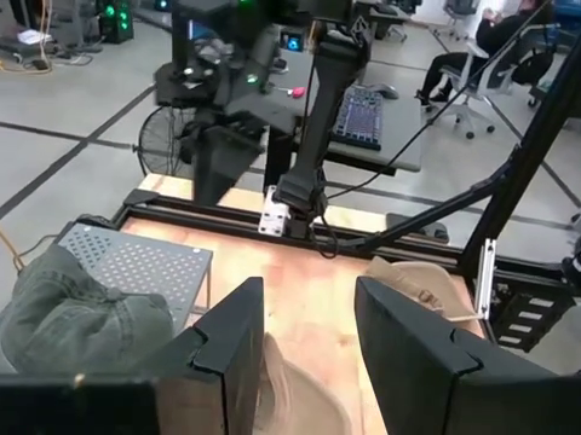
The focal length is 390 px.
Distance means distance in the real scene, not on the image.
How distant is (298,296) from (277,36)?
0.462m

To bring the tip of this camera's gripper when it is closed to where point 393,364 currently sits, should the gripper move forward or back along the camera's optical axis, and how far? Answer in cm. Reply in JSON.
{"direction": "back", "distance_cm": 2.9}

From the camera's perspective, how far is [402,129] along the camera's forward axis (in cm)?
129.4

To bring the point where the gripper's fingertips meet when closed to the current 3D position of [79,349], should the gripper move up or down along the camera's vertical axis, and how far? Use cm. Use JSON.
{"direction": "down", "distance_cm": 10.0}

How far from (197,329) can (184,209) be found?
32.50 inches

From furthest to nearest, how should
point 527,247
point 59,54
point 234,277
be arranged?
point 59,54 > point 527,247 > point 234,277

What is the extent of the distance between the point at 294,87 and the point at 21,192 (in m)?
1.723

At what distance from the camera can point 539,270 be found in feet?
2.928

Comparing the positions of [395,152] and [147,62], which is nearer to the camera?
[395,152]

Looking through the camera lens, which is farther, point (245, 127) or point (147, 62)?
point (147, 62)

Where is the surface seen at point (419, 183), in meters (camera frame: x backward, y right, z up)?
(-2.846, 0.916, 0.246)

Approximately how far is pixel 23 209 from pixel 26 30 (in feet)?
8.707

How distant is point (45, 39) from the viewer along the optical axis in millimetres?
3495

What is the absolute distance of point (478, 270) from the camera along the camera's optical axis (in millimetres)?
784

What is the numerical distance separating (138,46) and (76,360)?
186.32 inches

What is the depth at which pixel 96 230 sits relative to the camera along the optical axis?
585mm

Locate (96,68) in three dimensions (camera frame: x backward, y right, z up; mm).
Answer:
(-3623, -1845, 1419)

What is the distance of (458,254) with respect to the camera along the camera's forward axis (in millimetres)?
866

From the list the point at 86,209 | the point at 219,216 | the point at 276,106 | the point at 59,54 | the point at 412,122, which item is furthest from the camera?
the point at 59,54

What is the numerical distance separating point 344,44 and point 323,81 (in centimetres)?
6.8

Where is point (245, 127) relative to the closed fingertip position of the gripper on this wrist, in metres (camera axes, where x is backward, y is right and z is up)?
(-0.272, -0.049, 0.108)

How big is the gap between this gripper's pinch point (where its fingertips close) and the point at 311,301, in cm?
63.0

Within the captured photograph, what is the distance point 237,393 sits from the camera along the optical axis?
0.220 ft

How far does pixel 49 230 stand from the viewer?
1.863m

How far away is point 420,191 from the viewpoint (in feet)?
9.036

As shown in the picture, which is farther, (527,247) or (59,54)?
(59,54)

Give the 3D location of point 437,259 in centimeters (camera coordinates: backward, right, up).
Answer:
(-86.4, 31.8, -9.1)
